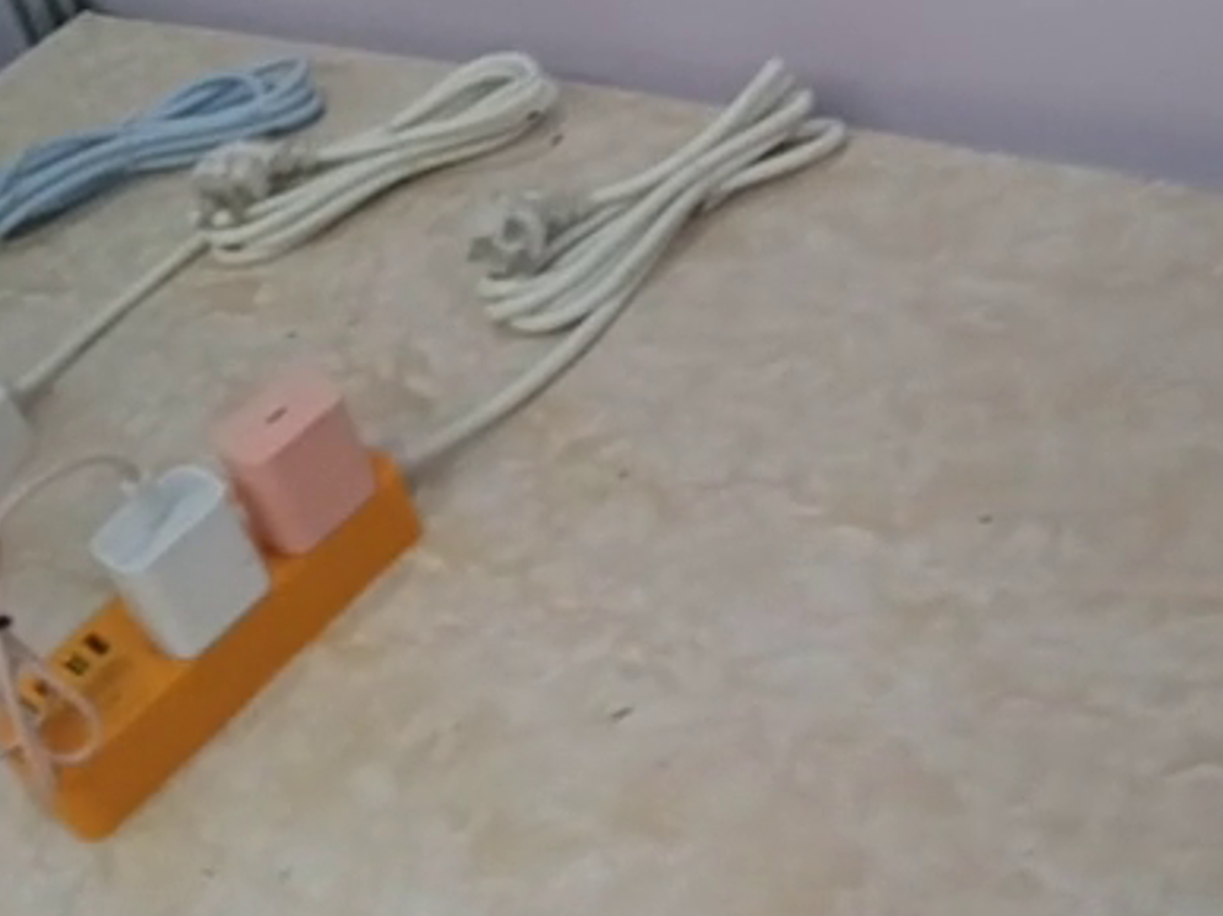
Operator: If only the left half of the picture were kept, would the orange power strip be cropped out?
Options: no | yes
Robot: no
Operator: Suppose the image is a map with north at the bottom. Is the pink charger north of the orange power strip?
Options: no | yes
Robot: no
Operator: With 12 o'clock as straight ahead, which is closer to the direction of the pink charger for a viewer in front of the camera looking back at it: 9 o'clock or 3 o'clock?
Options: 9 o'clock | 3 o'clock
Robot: 3 o'clock
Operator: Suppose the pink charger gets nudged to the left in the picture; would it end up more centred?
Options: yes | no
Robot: no
